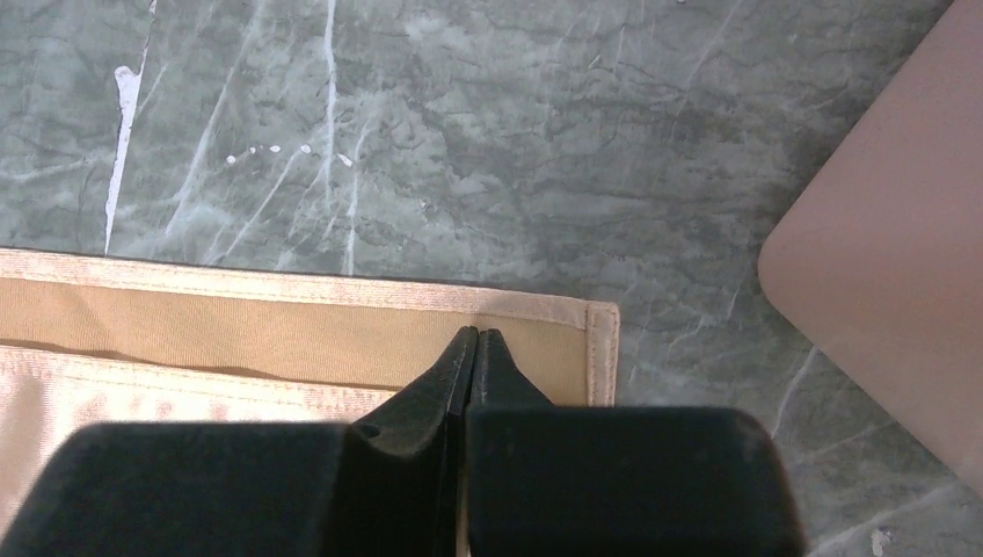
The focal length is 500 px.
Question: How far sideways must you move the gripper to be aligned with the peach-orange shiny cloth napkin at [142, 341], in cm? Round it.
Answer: left: 10 centimeters

